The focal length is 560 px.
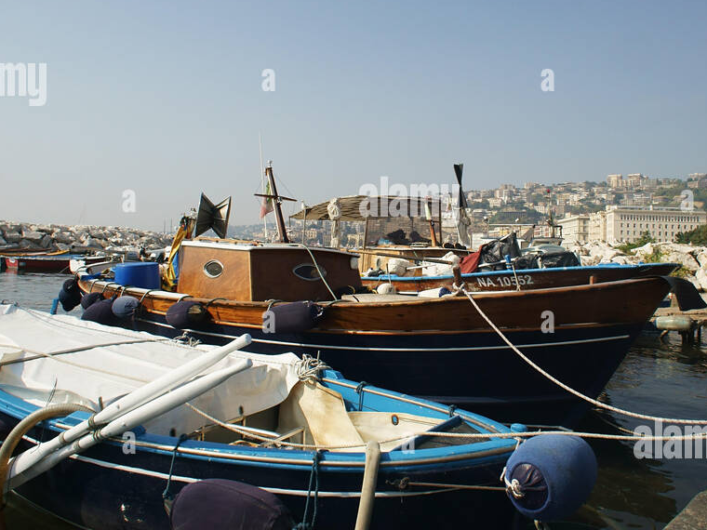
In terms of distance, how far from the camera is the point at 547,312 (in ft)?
26.1

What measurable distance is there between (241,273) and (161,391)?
5.21m

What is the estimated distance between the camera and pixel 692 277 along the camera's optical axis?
26490mm

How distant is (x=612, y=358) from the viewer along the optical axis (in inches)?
326

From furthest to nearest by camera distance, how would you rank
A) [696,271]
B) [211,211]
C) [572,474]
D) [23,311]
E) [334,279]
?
[696,271] > [211,211] > [334,279] > [23,311] > [572,474]

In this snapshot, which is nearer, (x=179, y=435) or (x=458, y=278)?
(x=179, y=435)

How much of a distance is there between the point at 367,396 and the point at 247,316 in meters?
4.46

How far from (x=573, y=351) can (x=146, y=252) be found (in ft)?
70.7

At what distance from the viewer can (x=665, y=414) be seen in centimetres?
996

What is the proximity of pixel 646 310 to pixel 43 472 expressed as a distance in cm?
779

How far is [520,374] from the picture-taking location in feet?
27.2

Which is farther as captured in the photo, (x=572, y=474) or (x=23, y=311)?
(x=23, y=311)

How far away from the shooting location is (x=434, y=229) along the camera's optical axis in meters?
19.4

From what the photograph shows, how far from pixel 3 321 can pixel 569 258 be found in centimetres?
919

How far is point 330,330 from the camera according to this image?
9.26 m

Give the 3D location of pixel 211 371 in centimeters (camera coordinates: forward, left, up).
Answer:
(556, 134, -102)

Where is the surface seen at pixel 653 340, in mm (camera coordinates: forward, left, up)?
(17894, -10090, -2557)

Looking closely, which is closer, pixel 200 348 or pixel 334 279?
pixel 200 348

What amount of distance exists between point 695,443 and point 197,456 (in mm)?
7920

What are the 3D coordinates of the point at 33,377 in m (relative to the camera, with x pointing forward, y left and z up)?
(6.45, 3.41, -1.21)

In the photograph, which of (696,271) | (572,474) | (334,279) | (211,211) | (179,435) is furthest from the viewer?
(696,271)

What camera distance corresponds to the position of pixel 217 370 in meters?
5.49

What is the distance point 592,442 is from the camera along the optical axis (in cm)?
879
